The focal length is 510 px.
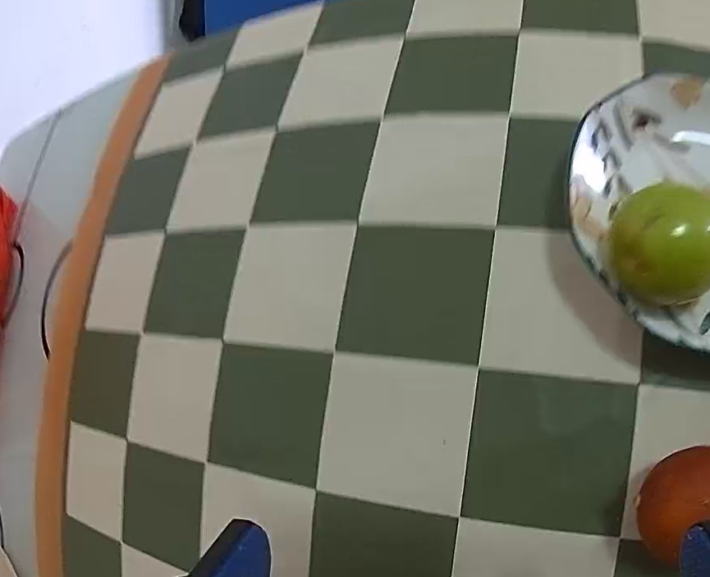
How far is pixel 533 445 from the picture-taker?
22.3cm

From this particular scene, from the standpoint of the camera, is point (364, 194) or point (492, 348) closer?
point (492, 348)

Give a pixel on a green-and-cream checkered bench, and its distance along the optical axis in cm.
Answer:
[387, 279], 27.9 cm

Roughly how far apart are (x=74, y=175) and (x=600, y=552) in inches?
21.75

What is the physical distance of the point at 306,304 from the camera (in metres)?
0.29

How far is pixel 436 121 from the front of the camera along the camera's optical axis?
29.9 cm

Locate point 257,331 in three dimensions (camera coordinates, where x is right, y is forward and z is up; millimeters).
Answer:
(-60, 305, -24)

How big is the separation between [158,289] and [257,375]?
116mm

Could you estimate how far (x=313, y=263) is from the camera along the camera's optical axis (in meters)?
0.30

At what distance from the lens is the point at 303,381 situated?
28.2 centimetres

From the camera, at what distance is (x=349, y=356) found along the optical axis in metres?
0.28

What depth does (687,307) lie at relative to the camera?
200 mm

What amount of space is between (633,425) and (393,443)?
0.12m

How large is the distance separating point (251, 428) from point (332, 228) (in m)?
0.13

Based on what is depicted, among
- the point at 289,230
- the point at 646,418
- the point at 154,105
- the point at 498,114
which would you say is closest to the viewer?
the point at 646,418

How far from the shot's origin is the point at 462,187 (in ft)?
0.91

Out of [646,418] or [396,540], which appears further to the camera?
[396,540]

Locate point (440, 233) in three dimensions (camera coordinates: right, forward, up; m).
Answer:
(0.046, 0.275, 0.031)

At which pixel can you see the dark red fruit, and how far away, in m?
(699, 504), 0.144 m

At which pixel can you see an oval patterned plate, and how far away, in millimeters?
[683, 148], 226 millimeters
